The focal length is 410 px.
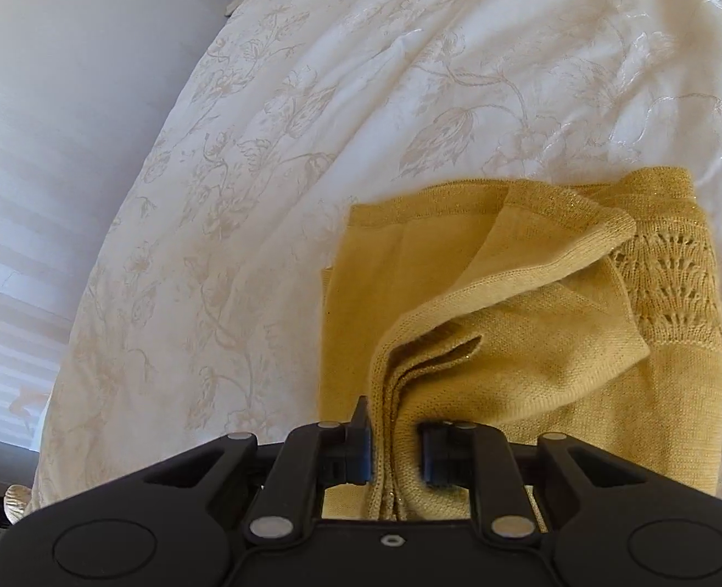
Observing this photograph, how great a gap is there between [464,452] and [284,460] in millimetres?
47

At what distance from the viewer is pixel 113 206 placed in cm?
115.6

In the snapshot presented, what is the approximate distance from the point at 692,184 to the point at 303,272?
0.252 metres

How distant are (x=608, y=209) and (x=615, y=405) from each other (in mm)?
76

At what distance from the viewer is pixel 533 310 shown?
0.129 meters

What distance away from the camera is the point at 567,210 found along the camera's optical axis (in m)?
0.148

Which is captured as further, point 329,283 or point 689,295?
point 329,283

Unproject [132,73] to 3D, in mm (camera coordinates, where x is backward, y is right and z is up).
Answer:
(-1097, -802, 759)

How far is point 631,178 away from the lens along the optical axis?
0.158 meters

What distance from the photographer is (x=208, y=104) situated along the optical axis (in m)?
0.538

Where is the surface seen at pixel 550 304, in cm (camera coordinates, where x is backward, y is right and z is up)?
(-12.9, 6.4, -0.3)

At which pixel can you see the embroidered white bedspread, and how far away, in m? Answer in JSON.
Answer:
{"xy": [445, 89], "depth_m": 0.274}

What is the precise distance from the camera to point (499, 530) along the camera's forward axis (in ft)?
0.172

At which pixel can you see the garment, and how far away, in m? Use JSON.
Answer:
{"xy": [499, 348], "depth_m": 0.126}

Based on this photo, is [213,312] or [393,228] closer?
[393,228]

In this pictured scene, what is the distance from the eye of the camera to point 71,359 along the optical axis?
0.501m

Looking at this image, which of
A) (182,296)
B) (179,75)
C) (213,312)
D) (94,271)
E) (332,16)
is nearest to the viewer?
(213,312)

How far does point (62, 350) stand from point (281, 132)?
1199mm

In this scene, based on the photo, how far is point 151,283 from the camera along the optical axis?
0.437m
